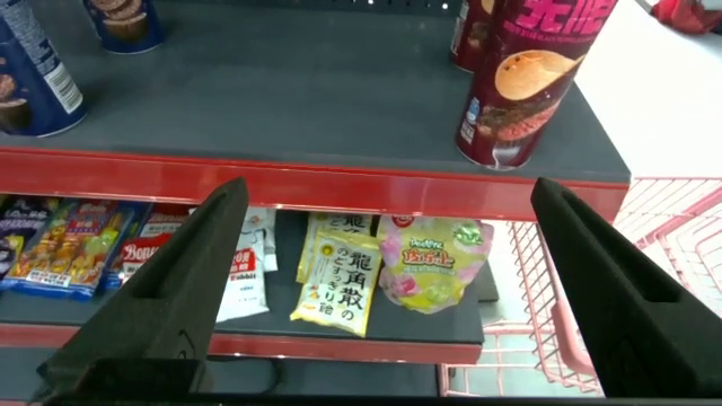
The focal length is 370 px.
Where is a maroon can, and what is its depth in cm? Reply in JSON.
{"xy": [525, 78], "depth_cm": 24.1}
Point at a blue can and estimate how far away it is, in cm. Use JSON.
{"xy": [27, 68], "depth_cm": 26.6}
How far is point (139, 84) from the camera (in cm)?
35.7
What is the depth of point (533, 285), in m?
0.565
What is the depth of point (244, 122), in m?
0.322
